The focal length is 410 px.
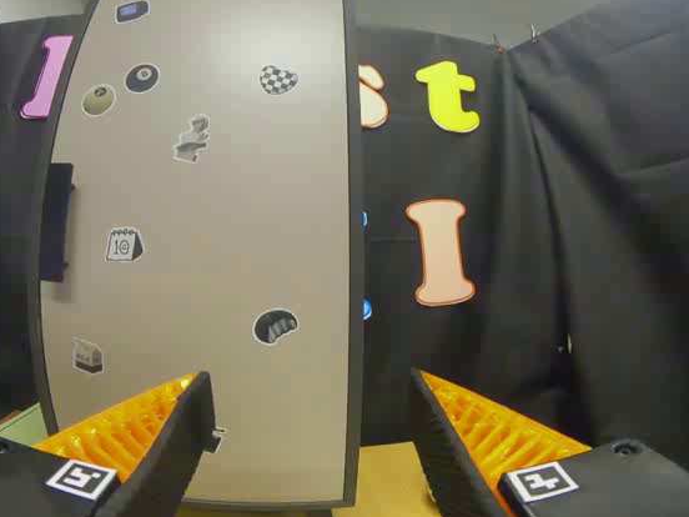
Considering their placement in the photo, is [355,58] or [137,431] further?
[355,58]

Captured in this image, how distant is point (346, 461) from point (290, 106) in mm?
469

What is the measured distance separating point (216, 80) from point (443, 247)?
76.6 cm

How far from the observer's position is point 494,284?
98.8 centimetres

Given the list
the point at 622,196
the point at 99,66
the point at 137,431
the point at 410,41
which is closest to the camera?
the point at 137,431

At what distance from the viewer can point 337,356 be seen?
1.364 feet

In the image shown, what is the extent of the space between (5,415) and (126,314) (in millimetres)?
797

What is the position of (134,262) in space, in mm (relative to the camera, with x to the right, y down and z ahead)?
(-220, 10, 380)

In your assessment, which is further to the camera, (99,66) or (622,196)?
(622,196)

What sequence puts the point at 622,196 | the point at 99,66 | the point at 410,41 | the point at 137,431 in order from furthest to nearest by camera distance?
1. the point at 410,41
2. the point at 622,196
3. the point at 99,66
4. the point at 137,431

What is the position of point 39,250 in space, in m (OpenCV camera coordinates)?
(-0.317, 0.001, 0.330)

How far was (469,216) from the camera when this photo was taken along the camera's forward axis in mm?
1045

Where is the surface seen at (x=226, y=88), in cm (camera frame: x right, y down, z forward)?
(-13.2, -21.7, 39.9)

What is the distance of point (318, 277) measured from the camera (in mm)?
413

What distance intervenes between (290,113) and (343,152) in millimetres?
79

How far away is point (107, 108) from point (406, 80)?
908 millimetres

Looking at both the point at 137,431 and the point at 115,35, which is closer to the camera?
the point at 137,431

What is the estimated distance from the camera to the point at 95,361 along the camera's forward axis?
36.9 centimetres

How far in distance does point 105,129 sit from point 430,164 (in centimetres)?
86.2

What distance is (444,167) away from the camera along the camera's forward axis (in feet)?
3.463

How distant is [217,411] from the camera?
0.396 metres

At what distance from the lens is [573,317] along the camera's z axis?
0.856 meters

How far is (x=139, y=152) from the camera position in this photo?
1.249 feet
